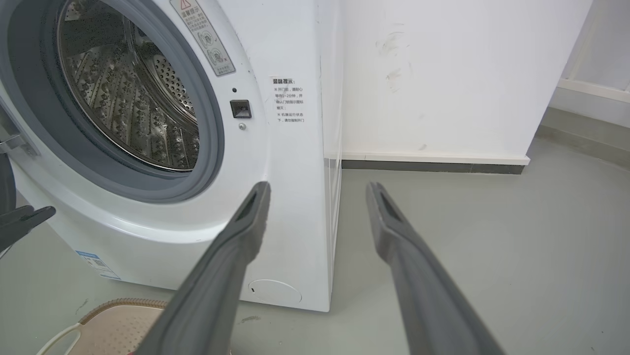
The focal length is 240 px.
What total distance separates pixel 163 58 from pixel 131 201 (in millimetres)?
452

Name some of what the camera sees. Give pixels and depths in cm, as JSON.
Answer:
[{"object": "white wall", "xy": [443, 74], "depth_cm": 75.1}]

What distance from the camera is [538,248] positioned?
637mm

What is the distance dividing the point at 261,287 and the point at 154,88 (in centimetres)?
63.6

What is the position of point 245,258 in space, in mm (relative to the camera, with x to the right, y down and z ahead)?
(-23, 28, 81)

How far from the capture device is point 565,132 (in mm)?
1044

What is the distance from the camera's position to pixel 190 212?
421 millimetres

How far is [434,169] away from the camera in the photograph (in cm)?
94.5

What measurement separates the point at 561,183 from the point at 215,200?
1147 millimetres

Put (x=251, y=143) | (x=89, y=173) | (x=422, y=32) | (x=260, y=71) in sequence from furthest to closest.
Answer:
(x=422, y=32) > (x=89, y=173) > (x=251, y=143) > (x=260, y=71)

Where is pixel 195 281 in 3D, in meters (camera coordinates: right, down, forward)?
(-0.032, 0.029, 0.065)

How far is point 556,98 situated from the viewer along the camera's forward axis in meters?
1.148

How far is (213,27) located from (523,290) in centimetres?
79.6

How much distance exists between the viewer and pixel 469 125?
825mm

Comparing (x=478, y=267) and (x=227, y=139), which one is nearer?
(x=227, y=139)

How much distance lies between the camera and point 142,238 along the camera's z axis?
0.459 metres

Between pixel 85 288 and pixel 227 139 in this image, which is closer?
pixel 227 139

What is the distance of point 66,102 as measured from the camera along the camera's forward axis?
1.323ft
